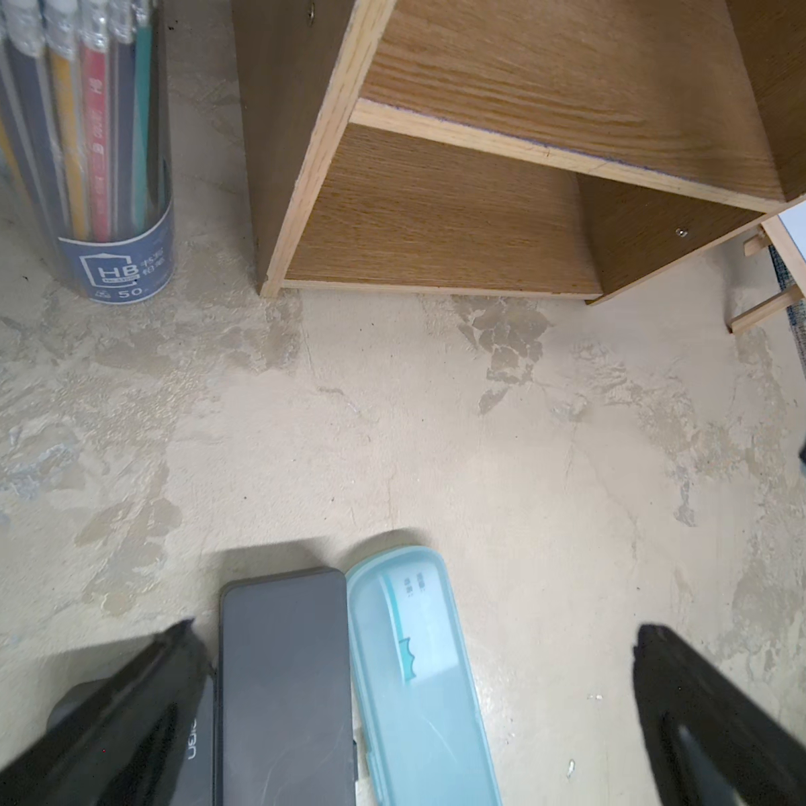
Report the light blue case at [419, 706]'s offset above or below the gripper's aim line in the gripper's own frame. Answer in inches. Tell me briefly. Move the gripper 7.8 inches down.
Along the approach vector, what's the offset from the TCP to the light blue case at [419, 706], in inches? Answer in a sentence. The along-axis distance from the fingertips to the light blue case at [419, 706] works out to 4.0 inches.
